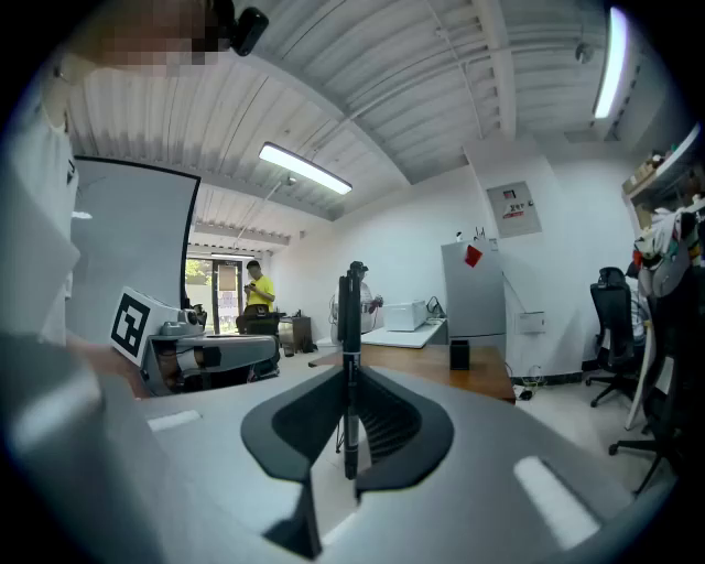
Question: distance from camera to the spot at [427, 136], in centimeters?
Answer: Approximately 153.5 cm

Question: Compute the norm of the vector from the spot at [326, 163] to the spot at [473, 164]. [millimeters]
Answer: Approximately 1870 mm

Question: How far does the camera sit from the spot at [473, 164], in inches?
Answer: Approximately 59.3 in

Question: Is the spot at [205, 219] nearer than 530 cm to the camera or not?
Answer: Yes

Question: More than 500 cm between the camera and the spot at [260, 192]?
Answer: No

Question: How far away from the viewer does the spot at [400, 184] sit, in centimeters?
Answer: Approximately 235.5 cm

